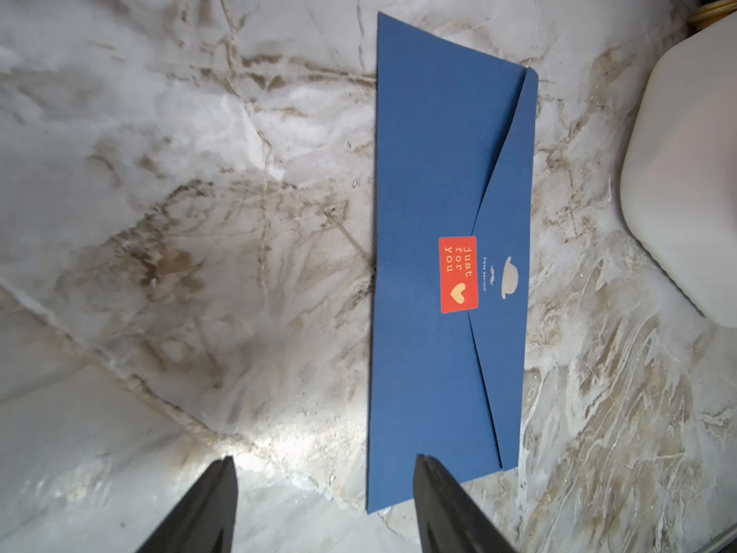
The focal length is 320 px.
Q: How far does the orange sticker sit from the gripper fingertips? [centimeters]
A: 11.8cm
